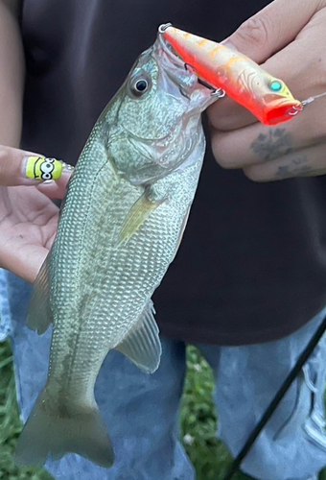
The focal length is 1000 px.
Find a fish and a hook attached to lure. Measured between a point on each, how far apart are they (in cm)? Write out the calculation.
Fish: at (115, 252), depth ~ 52.0 cm
Hook attached to lure: at (235, 75), depth ~ 43.1 cm
Gap across the image ~ 9.5 cm
Depth gap = 52.0 - 43.1 = 8.9 cm
Straight-line distance = sqrt(gap across the image**2 + depth gap**2) = sqrt(9.5**2 + 8.9**2) = 13.0 cm
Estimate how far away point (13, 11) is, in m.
0.637
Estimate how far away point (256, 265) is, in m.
0.614
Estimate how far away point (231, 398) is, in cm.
69.1
